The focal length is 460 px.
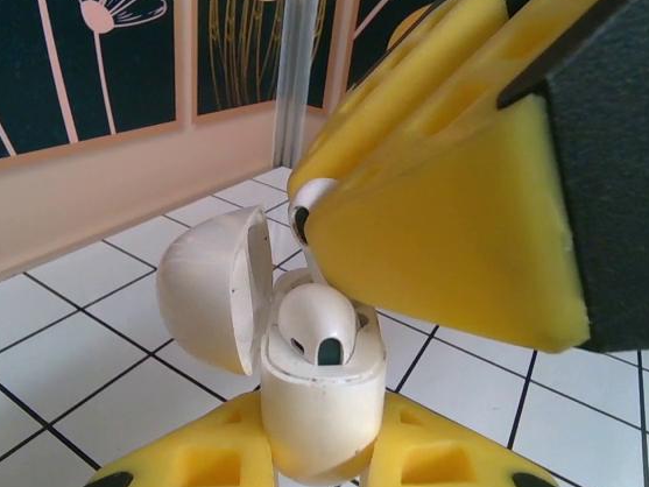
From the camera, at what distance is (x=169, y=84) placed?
63.2cm

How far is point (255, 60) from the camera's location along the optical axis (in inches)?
30.47

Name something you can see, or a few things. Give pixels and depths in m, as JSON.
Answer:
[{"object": "small white charging case", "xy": [323, 404], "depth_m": 0.065}]

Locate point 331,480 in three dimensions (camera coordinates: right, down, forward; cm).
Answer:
(0.1, 3.7, 7.1)

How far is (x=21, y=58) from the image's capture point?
0.46 meters

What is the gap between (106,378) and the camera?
37.8 centimetres

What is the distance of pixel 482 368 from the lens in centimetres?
45.7

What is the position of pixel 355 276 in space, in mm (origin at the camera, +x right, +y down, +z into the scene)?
(5, 5, 73)

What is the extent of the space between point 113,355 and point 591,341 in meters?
0.42

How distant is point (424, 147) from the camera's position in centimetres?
6.0

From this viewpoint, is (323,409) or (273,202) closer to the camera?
(323,409)

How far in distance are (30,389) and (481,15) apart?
0.41 metres

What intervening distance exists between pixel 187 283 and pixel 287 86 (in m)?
0.84

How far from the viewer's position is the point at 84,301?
45.8 cm

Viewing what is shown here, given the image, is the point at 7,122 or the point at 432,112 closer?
the point at 432,112

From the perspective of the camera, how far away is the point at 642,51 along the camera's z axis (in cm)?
4.6

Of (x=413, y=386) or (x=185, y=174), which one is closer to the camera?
(x=413, y=386)

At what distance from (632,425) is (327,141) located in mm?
464
